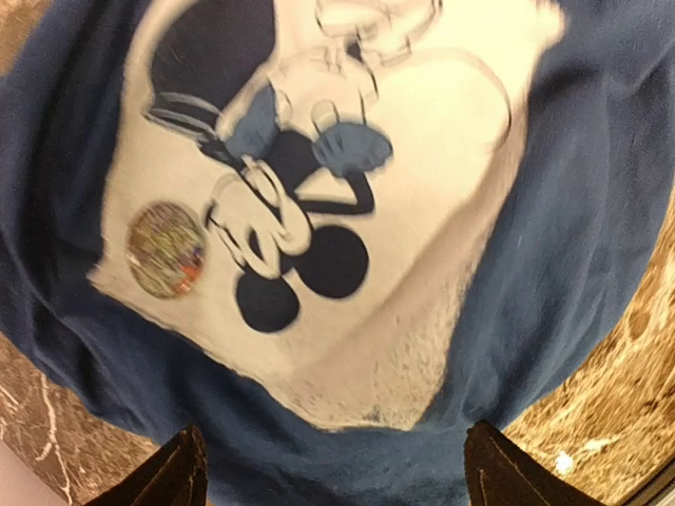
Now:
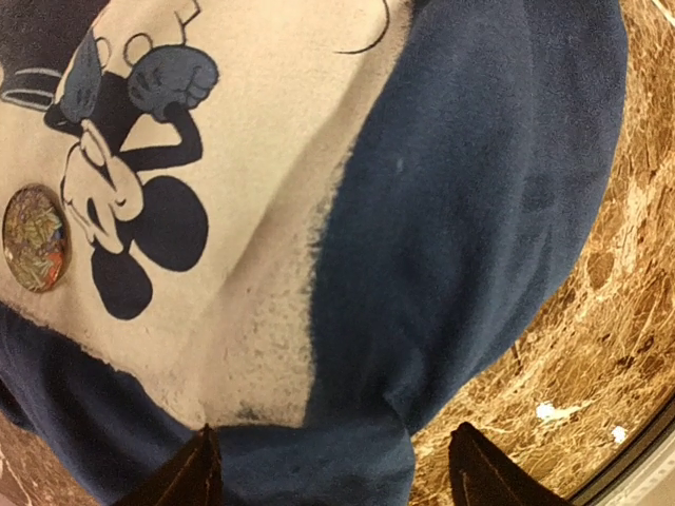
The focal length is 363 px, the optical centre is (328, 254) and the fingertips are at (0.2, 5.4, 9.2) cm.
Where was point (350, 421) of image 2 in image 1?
[442, 429]
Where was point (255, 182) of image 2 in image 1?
[410, 242]
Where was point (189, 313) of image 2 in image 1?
[333, 334]
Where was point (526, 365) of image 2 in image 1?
[572, 398]
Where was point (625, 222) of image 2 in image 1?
[662, 287]
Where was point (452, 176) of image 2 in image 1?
[545, 250]
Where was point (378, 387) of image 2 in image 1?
[465, 404]
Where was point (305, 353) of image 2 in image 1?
[439, 369]
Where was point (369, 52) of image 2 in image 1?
[501, 154]
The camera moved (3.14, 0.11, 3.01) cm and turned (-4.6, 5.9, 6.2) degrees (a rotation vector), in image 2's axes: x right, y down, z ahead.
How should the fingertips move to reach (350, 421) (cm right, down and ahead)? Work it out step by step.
Match in image 1: (442, 429)
Lens distortion: too large to triangulate
Depth: about 10.8 cm
Right of the camera: about 0.7 cm
Down from the camera: about 5.4 cm
Offset = (right, down, depth) - fingertips = (0.7, 5.4, 10.8) - (0.2, 5.4, 9.2) = (0.5, 0.0, 1.6) cm
Is that point where the fingertips would close? maybe
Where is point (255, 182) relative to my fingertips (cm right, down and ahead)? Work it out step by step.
Match in image 1: (410, 242)
Lens distortion: small
Corrected for the turn = (410, 242) rotated by (4.6, -5.9, -6.2) degrees = (369, 206)
Parallax in x = 369 - 255 = 114 px
Pixels from centre = 369 - 328 = 41 px
Depth = (focal length * move right - pixels from centre * move ahead) / parallax = (363 * 3.14 - 41 * 3.01) / 114 = (1139.82 - 123.41) / 114 = 1016.41 / 114 = 8.9 cm
Right of the camera = (x - centre x) * depth / focal length = (255 - 328) * 8.9 / 363 = -1.8 cm
Down from the camera = (y - centre y) * depth / focal length = (182 - 254) * 8.9 / 363 = -1.8 cm
Offset = (right, down, depth) - fingertips = (-1.8, -1.8, 8.9) - (0.2, 5.4, 9.2) = (-2.0, -7.2, -0.3) cm
Is that point where the fingertips would close? no
